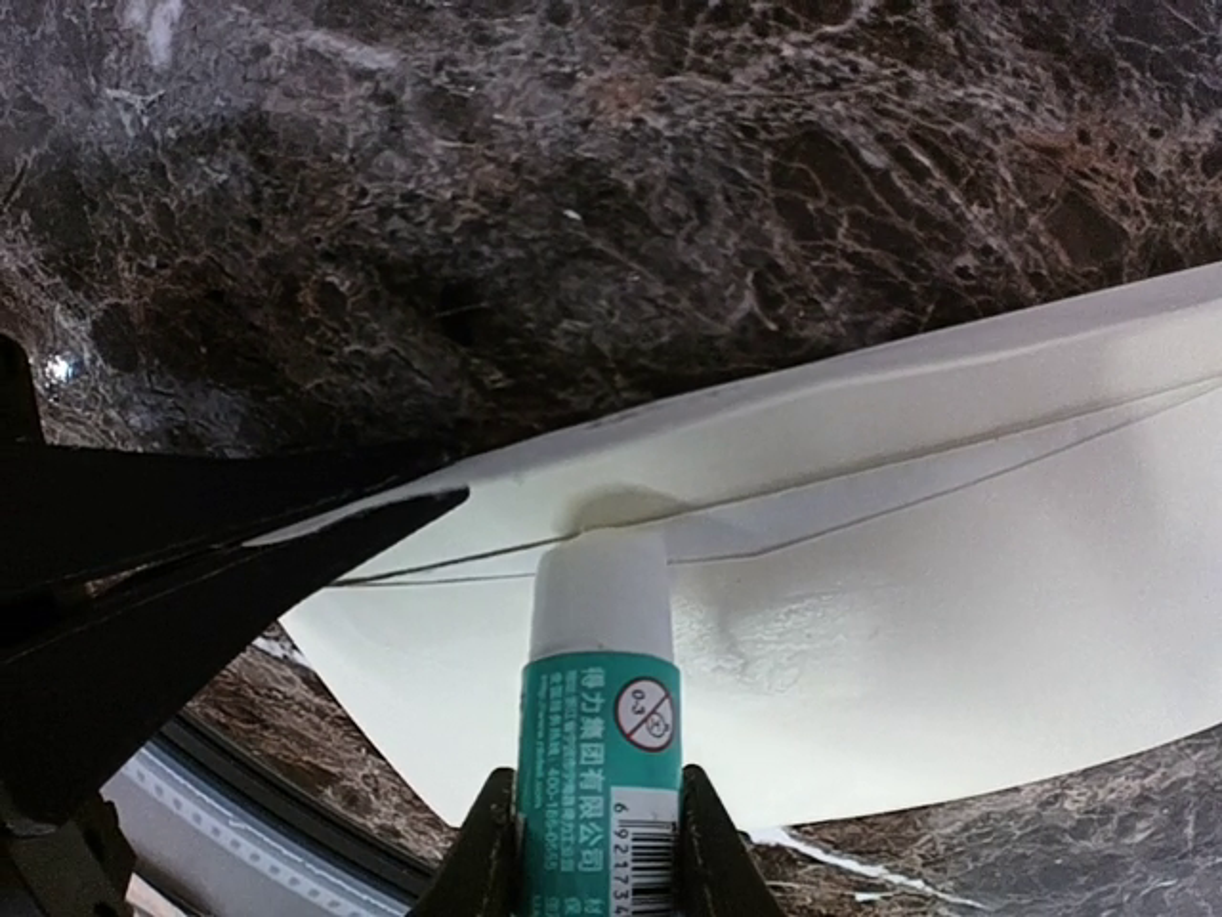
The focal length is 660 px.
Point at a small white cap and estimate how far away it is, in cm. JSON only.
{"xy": [600, 583], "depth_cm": 9.0}
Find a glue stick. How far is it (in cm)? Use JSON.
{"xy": [600, 755], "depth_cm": 7.5}
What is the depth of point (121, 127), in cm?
8.9
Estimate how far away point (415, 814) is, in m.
0.18
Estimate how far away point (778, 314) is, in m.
0.09
